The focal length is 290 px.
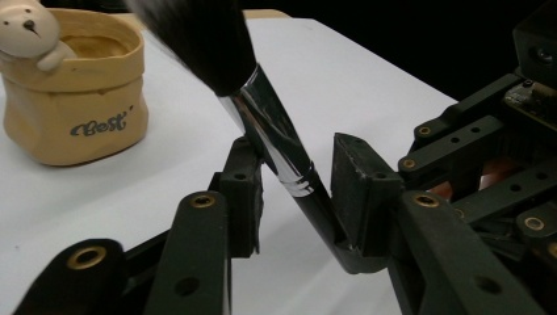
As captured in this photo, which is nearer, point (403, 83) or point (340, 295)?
point (340, 295)

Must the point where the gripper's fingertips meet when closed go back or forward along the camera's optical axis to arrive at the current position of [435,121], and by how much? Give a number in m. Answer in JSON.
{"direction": "forward", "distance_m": 0.035}

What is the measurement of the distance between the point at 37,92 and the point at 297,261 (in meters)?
0.179

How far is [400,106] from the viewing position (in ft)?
1.311

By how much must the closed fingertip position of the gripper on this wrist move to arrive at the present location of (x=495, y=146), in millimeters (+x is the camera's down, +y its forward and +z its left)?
(-7, 20, -91)

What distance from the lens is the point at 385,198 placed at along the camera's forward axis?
7.9 cm

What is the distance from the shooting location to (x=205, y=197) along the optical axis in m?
0.075

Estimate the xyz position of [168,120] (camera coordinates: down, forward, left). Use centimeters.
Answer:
(-3.3, 25.0, 9.7)

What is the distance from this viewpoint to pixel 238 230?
0.080 metres

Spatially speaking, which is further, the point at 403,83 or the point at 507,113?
the point at 403,83

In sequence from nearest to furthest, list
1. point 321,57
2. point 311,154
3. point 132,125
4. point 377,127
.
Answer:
point 132,125, point 311,154, point 377,127, point 321,57

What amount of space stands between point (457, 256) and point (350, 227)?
0.127 feet

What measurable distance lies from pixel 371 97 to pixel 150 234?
0.329 metres

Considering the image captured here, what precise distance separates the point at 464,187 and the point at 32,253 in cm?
22.4

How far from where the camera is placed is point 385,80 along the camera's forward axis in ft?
1.484

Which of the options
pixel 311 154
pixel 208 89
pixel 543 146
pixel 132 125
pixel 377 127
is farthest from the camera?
pixel 377 127

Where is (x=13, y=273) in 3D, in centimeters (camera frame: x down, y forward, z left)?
(5.7, 14.0, 13.1)

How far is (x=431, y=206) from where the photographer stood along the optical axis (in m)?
0.070

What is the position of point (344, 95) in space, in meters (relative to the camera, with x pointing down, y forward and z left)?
(-0.083, 0.377, -0.088)

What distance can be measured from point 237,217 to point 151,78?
25.9 centimetres

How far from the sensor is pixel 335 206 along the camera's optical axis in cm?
10.6

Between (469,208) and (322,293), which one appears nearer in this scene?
(469,208)

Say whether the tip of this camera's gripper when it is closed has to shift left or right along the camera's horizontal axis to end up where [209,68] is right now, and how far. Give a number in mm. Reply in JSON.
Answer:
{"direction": "left", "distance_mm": 28}

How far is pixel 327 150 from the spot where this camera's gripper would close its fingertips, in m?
0.175

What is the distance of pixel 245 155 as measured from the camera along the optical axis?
3.61 inches

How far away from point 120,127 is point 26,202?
6.7 centimetres

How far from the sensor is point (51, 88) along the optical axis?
151mm
